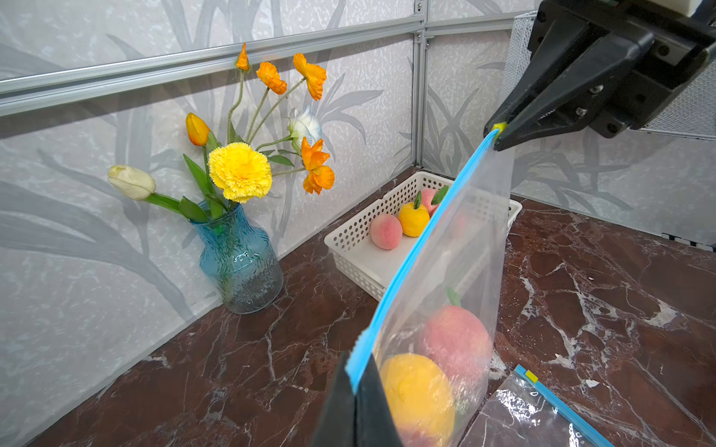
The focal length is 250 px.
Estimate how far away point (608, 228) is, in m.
0.555
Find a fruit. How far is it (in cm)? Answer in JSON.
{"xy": [386, 228], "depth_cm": 54.2}
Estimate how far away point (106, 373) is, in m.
0.427
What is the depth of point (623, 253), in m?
0.498
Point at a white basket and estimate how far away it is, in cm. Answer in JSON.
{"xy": [356, 247], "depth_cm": 57.7}
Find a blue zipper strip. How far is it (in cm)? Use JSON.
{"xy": [572, 415], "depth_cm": 31.6}
